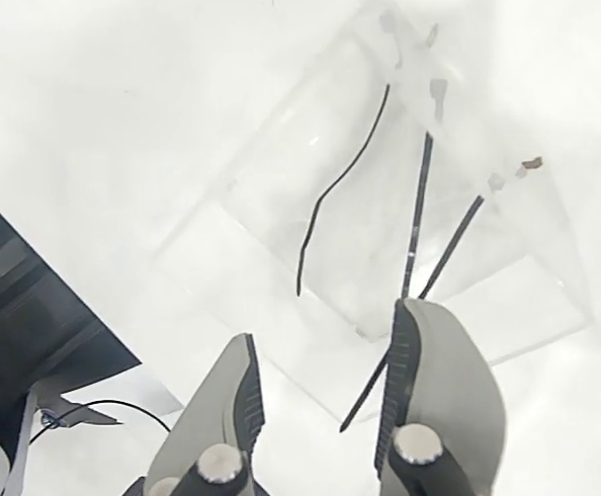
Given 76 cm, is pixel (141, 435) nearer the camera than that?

nope

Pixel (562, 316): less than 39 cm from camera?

yep

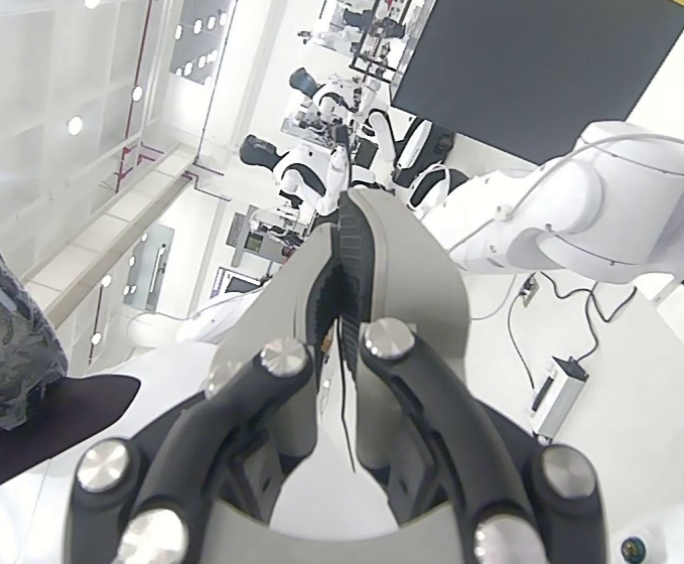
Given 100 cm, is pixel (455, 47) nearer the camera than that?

nope

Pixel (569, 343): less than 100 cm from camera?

nope

